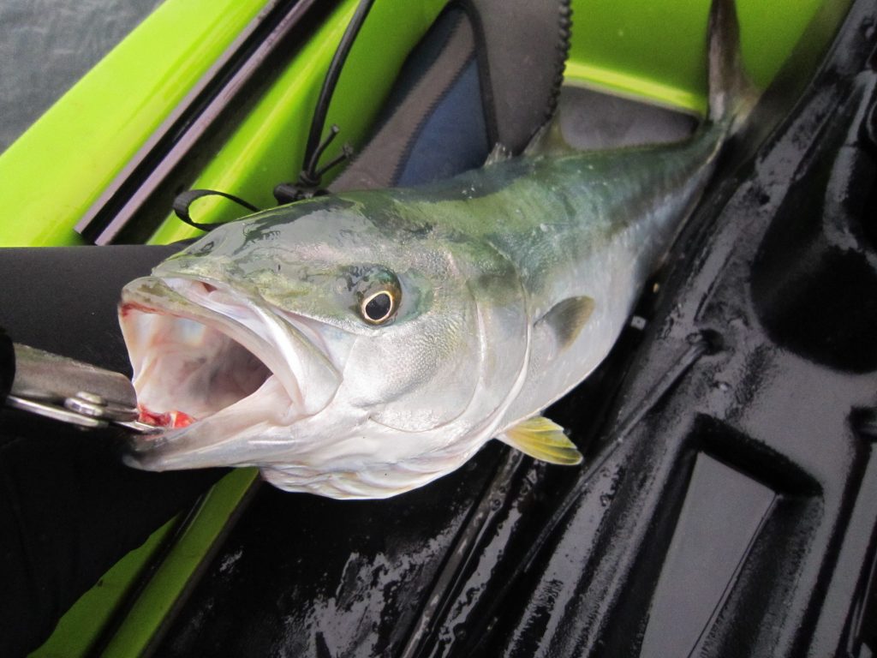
- estimated depth of the metal clamp (centimeters): 32.7
- estimated depth of the spot at 265,227 (centimeters): 37.9
- estimated depth of the spot at 456,297 (centimeters): 41.8
- estimated depth of the spot at 100,316 (centimeters): 46.1
